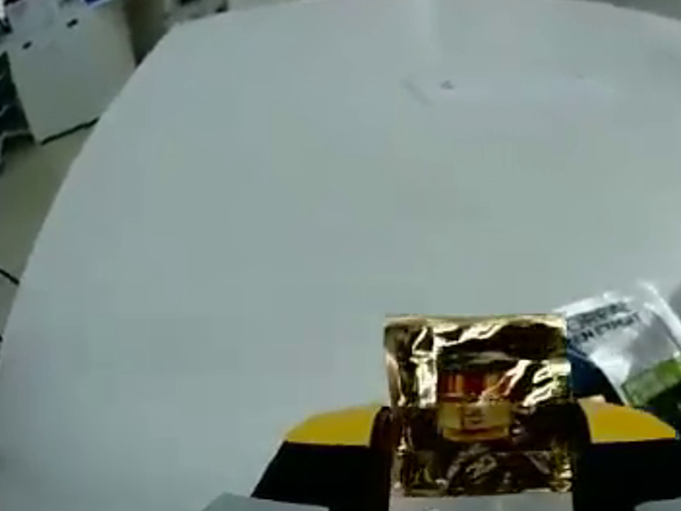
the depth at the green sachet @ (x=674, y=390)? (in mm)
About 171 millimetres
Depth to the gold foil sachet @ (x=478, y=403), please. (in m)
About 0.118 metres
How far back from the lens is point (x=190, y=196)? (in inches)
About 13.8 inches
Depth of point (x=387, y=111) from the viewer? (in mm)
About 412 millimetres
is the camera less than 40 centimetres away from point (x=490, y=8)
No
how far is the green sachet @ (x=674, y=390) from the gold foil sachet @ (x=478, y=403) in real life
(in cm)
About 15.9 centimetres
